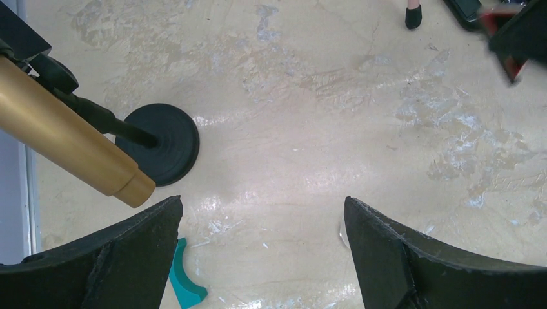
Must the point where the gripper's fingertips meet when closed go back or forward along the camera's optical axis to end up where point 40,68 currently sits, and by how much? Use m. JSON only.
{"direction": "forward", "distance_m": 0.035}

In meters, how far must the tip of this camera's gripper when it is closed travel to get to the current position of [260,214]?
0.20

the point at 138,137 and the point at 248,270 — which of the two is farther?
the point at 248,270

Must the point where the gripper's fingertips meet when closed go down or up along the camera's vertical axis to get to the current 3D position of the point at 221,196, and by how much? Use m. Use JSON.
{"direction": "down", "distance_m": 0.026}

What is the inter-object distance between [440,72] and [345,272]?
282 mm

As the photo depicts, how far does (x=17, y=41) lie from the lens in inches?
7.29

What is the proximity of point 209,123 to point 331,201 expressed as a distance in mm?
188

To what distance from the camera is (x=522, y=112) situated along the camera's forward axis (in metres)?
0.34

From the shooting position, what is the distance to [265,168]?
1.157 ft

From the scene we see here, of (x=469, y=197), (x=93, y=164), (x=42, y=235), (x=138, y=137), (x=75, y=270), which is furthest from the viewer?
(x=42, y=235)

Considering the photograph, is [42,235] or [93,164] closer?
[93,164]

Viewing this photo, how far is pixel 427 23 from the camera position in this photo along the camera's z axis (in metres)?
0.37

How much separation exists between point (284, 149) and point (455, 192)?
0.705 feet

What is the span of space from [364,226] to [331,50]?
1.019 feet

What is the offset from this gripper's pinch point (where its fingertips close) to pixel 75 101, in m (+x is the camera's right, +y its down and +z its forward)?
(-0.149, -0.068, 0.064)

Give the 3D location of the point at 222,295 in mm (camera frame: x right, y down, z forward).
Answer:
(-67, 167, 332)

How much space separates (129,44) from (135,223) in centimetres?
38.1

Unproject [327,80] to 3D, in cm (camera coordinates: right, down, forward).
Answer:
(6.5, -10.2, 36.6)

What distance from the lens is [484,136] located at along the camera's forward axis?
1.120 feet

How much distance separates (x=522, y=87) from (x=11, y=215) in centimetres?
69.3

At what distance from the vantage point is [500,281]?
48mm

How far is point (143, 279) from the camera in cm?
10.3

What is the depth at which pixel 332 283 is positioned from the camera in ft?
1.07

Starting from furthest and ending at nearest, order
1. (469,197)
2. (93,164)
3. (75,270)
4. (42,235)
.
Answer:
(42,235) > (469,197) > (93,164) > (75,270)

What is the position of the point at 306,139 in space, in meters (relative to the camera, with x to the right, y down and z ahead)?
(0.036, -0.023, 0.355)

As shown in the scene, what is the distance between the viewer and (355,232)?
0.422 feet

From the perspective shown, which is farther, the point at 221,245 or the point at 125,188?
the point at 221,245
